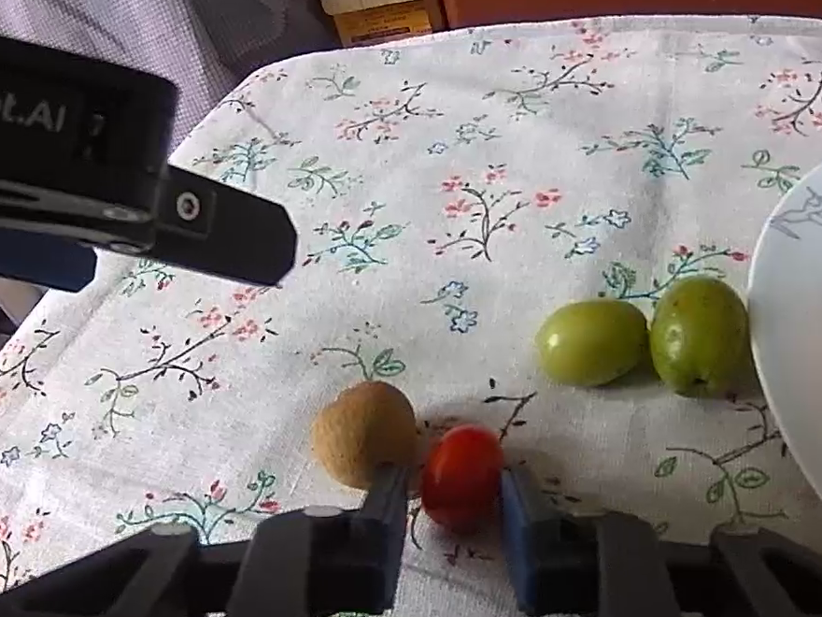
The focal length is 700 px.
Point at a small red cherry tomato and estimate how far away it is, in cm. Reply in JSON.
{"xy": [461, 475], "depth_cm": 14.7}
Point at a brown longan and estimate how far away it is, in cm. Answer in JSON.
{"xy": [363, 433], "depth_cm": 16.9}
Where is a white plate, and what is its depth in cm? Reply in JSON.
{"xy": [814, 288], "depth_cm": 18.0}
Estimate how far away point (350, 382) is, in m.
0.21
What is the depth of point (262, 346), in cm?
23.3
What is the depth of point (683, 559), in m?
0.09
